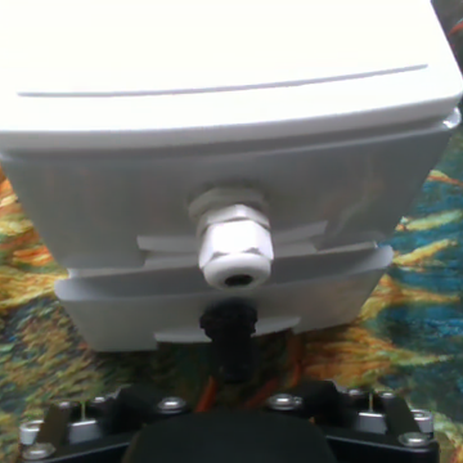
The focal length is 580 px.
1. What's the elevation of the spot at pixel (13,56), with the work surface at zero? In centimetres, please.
It's 19 centimetres up.
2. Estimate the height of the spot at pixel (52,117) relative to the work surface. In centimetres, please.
It's 19 centimetres up.
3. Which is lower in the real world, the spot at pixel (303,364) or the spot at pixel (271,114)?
It's the spot at pixel (303,364).
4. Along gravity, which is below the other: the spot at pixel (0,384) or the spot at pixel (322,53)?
It's the spot at pixel (0,384).
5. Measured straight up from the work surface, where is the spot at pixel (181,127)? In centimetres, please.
It's 19 centimetres up.
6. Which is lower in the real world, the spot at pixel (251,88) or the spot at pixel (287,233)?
The spot at pixel (287,233) is lower.
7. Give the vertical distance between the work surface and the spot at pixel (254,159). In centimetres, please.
Its height is 18 centimetres.
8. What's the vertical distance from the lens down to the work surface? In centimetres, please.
It's 34 centimetres up.
